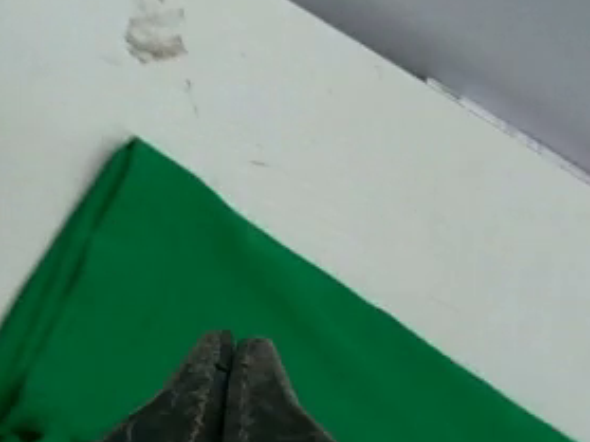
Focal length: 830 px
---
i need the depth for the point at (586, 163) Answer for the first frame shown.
roughly 46.2 cm

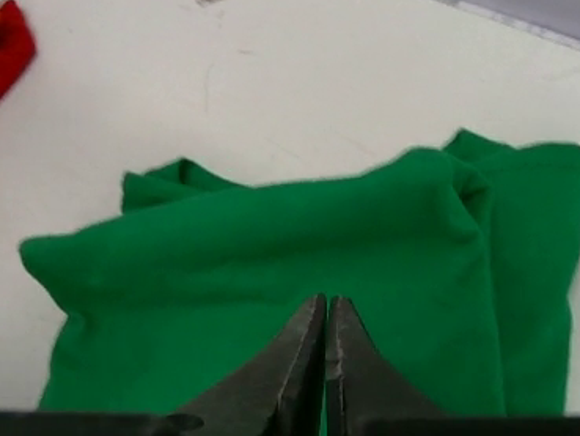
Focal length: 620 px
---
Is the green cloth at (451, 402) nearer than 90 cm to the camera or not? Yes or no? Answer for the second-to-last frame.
yes

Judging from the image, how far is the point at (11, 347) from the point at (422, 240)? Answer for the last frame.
roughly 24.9 cm

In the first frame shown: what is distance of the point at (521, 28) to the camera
roughly 37.9 cm

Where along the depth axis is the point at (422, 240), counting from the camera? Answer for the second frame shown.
roughly 26.3 cm

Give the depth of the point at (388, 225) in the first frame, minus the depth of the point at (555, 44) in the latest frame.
8.2 cm

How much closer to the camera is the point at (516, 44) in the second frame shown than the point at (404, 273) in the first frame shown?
7.1 cm

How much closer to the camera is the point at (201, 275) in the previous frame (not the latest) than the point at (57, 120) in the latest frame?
10.4 cm

